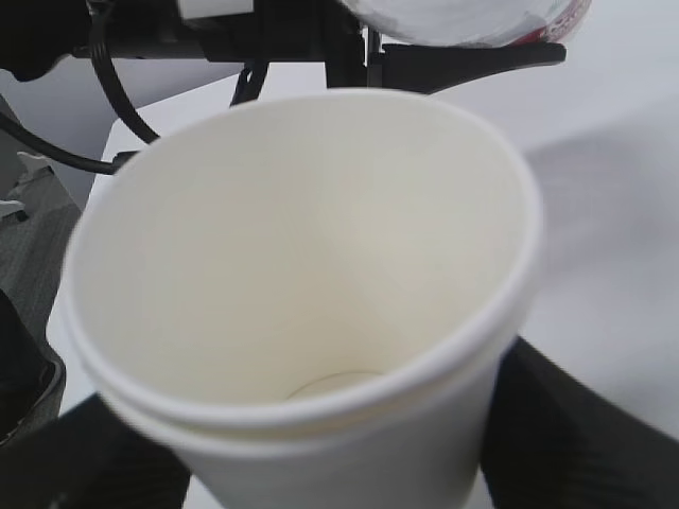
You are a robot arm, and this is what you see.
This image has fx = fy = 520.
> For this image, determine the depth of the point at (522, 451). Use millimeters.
Along the camera's viewing axis, the point at (522, 451) is 88 millimeters out.
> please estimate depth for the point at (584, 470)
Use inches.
Along the camera's viewing axis, the point at (584, 470) is 2.8 inches out.
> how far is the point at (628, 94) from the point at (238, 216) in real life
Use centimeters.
The point at (628, 94) lies at a distance from the point at (238, 216) of about 37.9 centimeters.
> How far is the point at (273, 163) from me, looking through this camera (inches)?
From the viewpoint of this photo, the point at (273, 163) is 4.3 inches away.
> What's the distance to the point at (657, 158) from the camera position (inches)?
Relative to the camera, the point at (657, 158) sits at a depth of 12.5 inches.
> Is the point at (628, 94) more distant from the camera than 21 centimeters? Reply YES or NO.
YES
